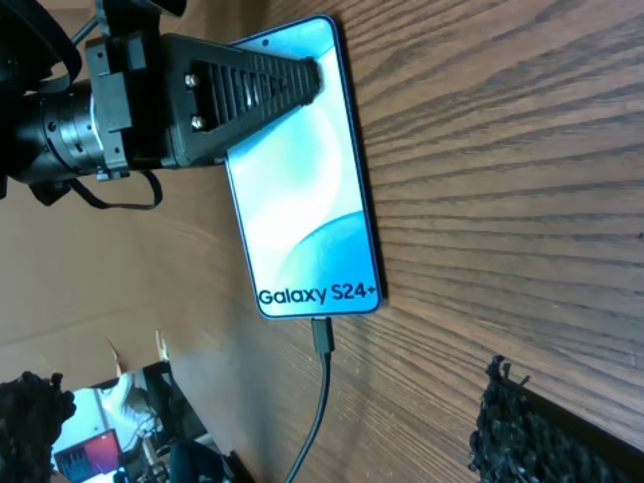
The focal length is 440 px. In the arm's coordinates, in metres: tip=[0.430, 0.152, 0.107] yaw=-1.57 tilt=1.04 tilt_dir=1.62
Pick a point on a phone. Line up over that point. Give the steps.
Phone: pixel (305, 188)
Spot straight below the gripper: (570, 264)
Offset right in the picture ~ -0.128 m
Offset up in the picture ~ -0.009 m (measured in the arm's xy plane; from this camera angle, the point appears above the landing spot)
Picture right, in the arm's axes = (cos(yaw), sin(yaw)) = (cos(-1.57), sin(-1.57)) = (0.001, -1.000)
Picture up, in the arm's axes = (-sin(yaw), cos(yaw)) = (1.000, 0.001)
Move = offset right * picture right + offset up * picture up = -0.128 * (0.001, -1.000) + (-0.009) * (1.000, 0.001) = (-0.009, 0.128) m
Target = tip + move = (0.430, 0.152) + (-0.009, 0.128) = (0.421, 0.280) m
Distance to move = sqrt((-0.009)**2 + 0.128**2) = 0.128 m
Already lined up (within 0.02 m)? 0.128 >= 0.02, so no
